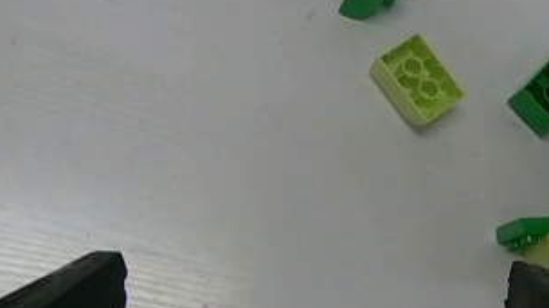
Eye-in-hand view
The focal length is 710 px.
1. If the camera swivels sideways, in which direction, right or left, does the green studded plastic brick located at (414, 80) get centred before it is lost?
right
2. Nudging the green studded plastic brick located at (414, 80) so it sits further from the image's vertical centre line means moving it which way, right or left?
right
